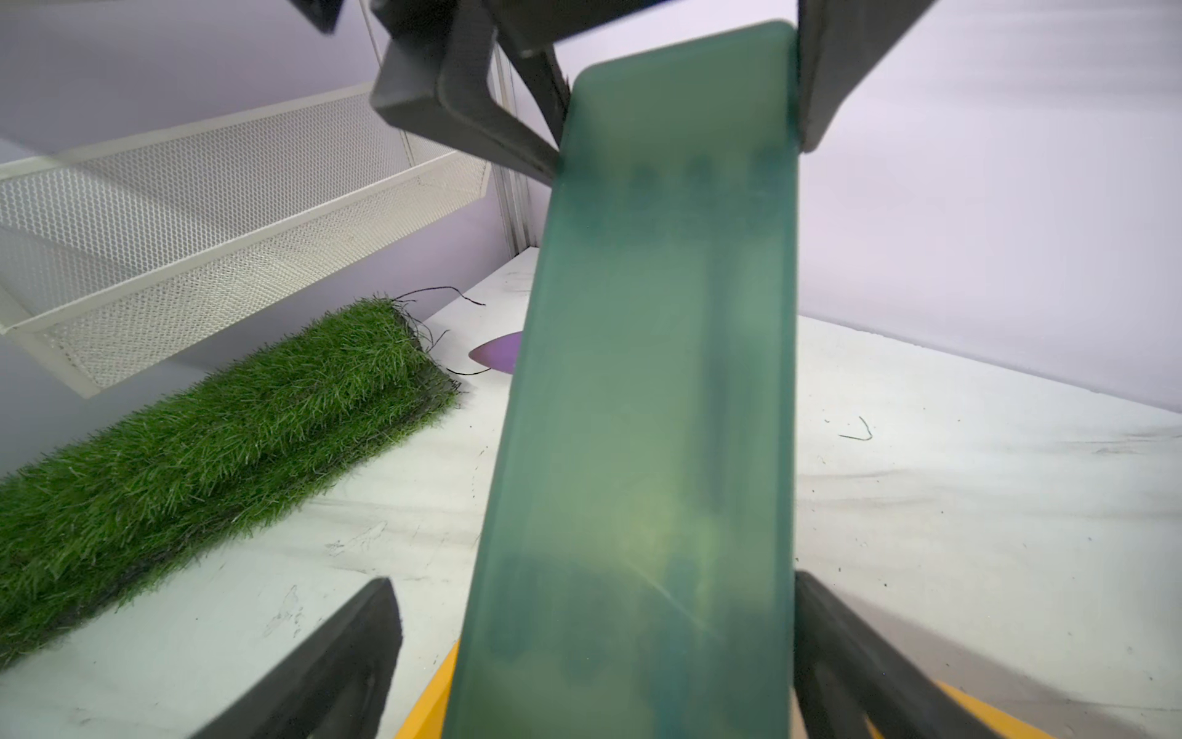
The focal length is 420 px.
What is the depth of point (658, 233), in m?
0.109
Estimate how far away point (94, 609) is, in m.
0.281
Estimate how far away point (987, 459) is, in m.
0.304
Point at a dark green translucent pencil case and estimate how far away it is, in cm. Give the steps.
Pixel: (645, 415)
Endpoints: (512, 379), (794, 381)
Size in the image = √((794 − 512)² + (381 − 379)²) = 282 px
Actual size ≈ 6.7 cm
Distance from the camera = focal length × actual size / size in the image = 420 × 6.7 / 282 = 10.0 cm
